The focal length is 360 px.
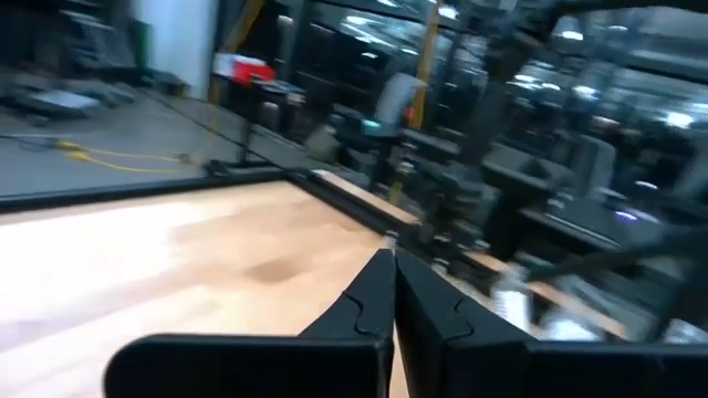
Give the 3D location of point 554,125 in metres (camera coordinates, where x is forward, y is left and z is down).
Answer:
(3.069, -1.705, -0.666)

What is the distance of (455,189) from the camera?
0.599 m

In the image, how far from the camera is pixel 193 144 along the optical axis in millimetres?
3528

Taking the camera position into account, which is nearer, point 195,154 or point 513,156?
point 513,156

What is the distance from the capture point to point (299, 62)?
439.2 cm

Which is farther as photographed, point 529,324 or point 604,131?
point 604,131

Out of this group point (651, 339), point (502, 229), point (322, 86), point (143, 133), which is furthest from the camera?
point (143, 133)

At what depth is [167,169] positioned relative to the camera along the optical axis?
2.822 metres

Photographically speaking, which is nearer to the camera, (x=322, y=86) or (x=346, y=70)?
(x=322, y=86)

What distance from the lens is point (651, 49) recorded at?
2.732 m

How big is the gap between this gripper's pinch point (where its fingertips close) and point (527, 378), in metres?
0.073

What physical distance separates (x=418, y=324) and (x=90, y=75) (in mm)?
4771

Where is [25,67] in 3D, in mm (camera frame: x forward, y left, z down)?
(3299, 3082, -1253)

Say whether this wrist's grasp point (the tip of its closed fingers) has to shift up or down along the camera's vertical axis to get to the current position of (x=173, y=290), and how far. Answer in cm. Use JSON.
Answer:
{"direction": "down", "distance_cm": 8.4}

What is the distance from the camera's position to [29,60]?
3296mm

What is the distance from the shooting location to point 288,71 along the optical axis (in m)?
4.493

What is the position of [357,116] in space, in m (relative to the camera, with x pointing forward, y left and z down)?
(2.427, -0.004, -0.583)

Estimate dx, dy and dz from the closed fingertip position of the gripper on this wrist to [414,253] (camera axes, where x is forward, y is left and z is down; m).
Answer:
(0.562, -0.097, 0.077)

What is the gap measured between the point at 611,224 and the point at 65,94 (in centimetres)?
435.5

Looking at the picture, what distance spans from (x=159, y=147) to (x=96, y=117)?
0.817m

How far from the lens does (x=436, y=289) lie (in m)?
0.077

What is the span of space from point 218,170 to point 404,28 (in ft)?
11.406

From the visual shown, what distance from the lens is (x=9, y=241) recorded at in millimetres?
414

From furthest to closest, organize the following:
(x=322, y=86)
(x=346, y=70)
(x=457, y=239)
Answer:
1. (x=346, y=70)
2. (x=322, y=86)
3. (x=457, y=239)

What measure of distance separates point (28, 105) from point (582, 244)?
4.063 metres

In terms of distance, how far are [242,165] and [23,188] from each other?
64.06 inches

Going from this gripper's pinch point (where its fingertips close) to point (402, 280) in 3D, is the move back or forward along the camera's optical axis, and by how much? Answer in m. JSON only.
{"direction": "back", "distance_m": 0.024}
